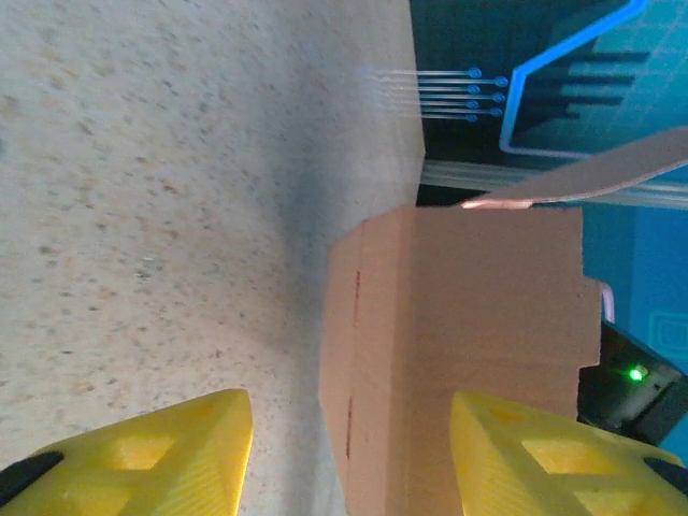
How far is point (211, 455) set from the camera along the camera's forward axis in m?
0.07

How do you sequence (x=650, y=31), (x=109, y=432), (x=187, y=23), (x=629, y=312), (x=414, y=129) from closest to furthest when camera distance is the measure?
(x=109, y=432)
(x=187, y=23)
(x=650, y=31)
(x=414, y=129)
(x=629, y=312)

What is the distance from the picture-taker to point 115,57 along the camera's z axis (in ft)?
0.42

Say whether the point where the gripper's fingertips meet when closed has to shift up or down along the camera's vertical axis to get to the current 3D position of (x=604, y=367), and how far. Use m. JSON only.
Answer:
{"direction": "down", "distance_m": 0.037}

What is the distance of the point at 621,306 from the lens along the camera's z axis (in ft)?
2.46

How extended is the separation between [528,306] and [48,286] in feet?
0.45

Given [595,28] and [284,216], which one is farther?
[595,28]

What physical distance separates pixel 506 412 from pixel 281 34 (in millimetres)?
221

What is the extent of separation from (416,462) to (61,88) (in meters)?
0.14

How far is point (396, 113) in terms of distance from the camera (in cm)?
53.8

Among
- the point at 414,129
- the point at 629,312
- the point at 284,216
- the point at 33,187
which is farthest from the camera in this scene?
the point at 629,312

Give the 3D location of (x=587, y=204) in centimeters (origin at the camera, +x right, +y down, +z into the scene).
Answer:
(47.9, -10.4, 81.7)

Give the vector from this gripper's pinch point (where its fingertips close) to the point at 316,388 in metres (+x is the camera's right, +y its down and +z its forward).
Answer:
(-0.026, 0.085, 0.287)

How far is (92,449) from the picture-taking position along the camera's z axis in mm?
65

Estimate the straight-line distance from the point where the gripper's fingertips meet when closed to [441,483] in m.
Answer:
0.04

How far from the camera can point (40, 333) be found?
11.9 centimetres

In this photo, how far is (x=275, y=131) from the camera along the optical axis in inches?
9.30

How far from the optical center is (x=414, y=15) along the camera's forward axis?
1.773ft

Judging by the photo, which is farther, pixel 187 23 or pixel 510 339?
pixel 187 23

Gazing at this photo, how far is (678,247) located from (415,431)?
34.29 inches

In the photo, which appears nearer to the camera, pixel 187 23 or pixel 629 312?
pixel 187 23

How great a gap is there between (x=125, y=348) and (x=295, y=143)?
16.1 cm

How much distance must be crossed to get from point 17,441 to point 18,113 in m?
0.09

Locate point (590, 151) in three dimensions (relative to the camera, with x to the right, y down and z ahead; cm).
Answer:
(44.0, -19.0, 73.9)

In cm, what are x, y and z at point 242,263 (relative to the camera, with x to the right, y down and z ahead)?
(-5.4, 0.3, 22.4)

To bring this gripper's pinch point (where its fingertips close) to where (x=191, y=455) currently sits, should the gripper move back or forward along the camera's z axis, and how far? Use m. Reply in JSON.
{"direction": "back", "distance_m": 0.030}

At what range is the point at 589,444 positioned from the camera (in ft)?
0.22
